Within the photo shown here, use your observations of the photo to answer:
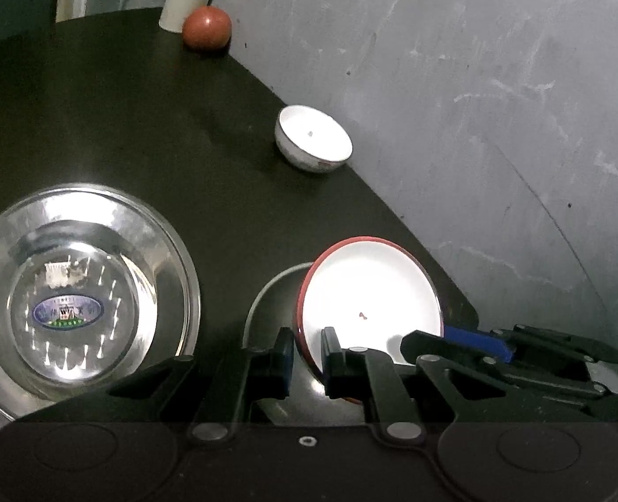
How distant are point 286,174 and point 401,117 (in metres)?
0.141

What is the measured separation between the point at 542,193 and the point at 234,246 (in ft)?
0.984

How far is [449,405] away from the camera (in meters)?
0.065

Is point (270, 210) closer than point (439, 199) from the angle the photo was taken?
Yes

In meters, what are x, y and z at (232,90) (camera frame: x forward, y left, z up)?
(0.371, 0.095, 0.200)

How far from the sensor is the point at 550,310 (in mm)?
309

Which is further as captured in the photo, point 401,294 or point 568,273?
point 568,273

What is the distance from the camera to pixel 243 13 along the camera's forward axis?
37.1 cm

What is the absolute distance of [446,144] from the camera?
31.3 centimetres

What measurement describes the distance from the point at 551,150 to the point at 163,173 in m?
0.362

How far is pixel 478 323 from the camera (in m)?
0.362

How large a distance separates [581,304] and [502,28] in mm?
305

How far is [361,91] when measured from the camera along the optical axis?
1.119 ft

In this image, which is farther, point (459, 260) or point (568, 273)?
point (459, 260)

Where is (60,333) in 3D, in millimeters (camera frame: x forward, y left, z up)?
(158, 155, -51)

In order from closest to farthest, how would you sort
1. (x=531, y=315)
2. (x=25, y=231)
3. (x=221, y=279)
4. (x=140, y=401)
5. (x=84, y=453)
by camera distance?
1. (x=84, y=453)
2. (x=140, y=401)
3. (x=25, y=231)
4. (x=221, y=279)
5. (x=531, y=315)

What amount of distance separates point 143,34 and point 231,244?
37.1 cm

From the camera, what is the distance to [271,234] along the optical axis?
0.286 m

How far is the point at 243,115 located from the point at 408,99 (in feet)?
0.609

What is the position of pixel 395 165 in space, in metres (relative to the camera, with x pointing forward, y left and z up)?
(0.361, -0.099, 0.098)

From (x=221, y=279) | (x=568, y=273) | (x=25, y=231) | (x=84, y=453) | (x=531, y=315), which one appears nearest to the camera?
(x=84, y=453)

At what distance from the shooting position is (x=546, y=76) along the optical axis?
0.699 ft

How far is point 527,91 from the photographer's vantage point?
23.2cm
